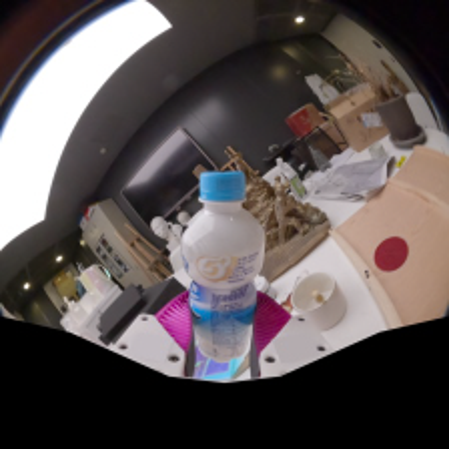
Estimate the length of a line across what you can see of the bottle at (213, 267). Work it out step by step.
True size ≈ 4.3 cm
Edge pixels: (185, 267), (261, 267)
Size in pixels = 261 - 185 = 76 px
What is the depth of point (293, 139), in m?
2.09
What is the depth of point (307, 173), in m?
1.73
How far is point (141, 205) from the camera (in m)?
3.05
